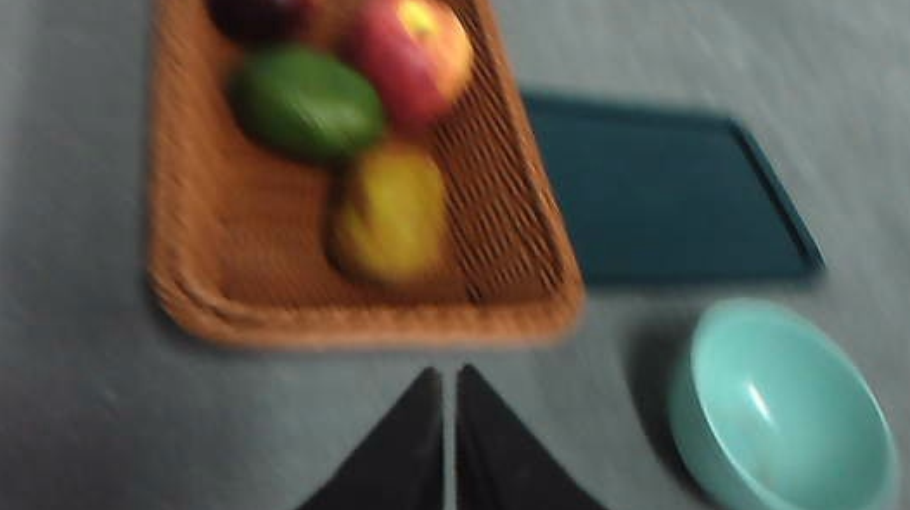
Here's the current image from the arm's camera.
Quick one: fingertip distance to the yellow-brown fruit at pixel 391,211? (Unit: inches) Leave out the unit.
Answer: 9.7
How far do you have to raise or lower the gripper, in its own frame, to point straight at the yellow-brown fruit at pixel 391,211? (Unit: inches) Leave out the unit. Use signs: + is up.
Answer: -2.4
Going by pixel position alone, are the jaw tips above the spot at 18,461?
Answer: yes
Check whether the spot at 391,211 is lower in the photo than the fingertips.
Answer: no
